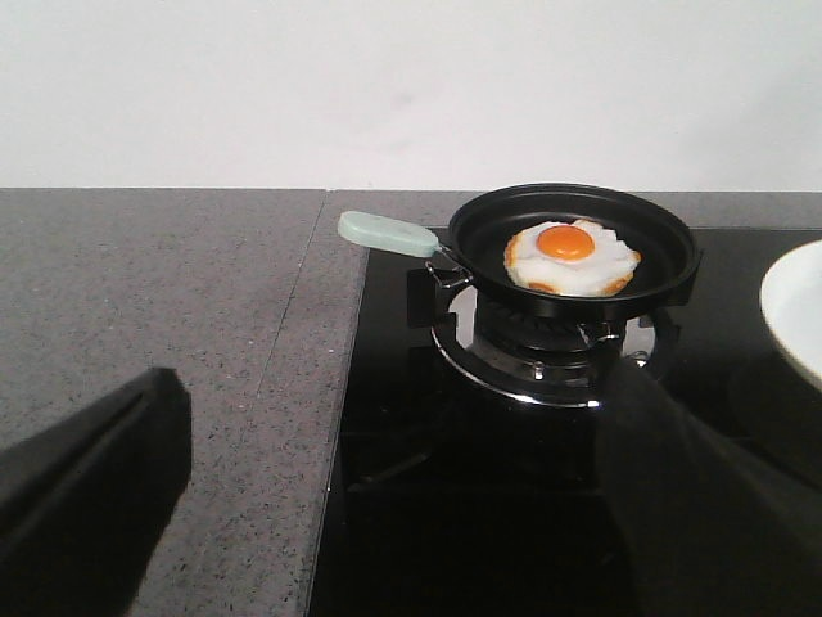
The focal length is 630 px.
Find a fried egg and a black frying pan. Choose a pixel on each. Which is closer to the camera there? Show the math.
Fried egg: at (581, 257), depth ≈ 43.2 cm
Black frying pan: at (483, 225), depth ≈ 48.5 cm
Comparison: 43.2 < 48.5
Answer: fried egg
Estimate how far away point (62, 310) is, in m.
0.514
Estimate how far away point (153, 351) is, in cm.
46.9
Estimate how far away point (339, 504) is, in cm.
35.0
